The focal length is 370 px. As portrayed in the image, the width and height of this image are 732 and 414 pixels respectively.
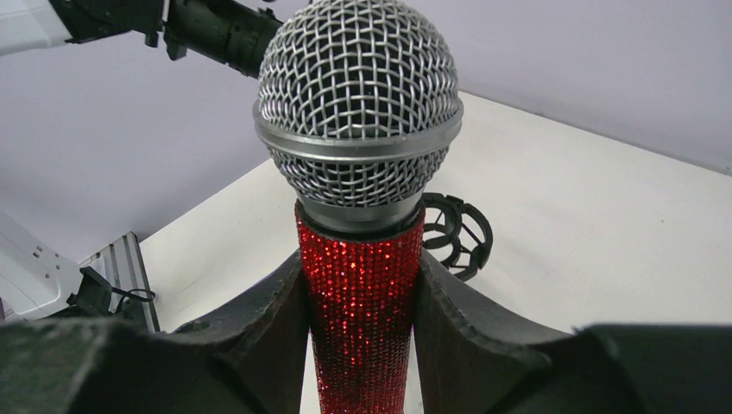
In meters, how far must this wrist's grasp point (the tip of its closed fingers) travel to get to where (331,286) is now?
0.04

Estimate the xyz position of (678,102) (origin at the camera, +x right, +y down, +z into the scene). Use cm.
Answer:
(41.0, -14.2, 48.4)

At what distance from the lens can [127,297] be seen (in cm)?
59.9

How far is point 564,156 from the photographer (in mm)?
567

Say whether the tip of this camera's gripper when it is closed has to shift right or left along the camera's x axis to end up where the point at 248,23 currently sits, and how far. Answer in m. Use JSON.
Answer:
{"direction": "left", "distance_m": 0.102}

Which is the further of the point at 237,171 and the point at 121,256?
the point at 237,171

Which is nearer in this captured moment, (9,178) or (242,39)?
(242,39)

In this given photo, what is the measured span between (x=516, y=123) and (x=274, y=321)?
2.188ft

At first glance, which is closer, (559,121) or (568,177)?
(568,177)

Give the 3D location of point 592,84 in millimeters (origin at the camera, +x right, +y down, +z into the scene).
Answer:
(345, -192, 565)

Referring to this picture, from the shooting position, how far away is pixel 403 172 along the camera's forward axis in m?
0.09

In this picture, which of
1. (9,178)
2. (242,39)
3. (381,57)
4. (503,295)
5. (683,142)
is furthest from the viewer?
(9,178)

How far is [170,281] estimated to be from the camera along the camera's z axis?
0.63 metres

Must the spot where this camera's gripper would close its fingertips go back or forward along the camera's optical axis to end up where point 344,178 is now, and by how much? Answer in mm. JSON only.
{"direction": "back", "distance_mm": 64}

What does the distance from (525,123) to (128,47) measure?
69.1 cm

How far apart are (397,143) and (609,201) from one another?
1.685ft

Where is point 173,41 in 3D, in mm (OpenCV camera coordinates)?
(-171, -149, 327)

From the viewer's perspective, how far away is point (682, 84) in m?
0.47

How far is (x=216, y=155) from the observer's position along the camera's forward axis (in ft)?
2.62

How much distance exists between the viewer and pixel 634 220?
45.7cm

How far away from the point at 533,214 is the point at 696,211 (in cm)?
17.9

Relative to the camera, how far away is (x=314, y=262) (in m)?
0.11

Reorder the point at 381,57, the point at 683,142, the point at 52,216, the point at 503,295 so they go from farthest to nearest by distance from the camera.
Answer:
the point at 52,216 → the point at 683,142 → the point at 503,295 → the point at 381,57

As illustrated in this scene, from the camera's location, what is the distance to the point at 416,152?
0.08 metres

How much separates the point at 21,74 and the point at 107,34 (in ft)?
1.43

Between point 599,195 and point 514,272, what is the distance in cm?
16.8

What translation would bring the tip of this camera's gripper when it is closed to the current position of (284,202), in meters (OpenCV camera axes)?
(-0.152, -0.033, 0.545)
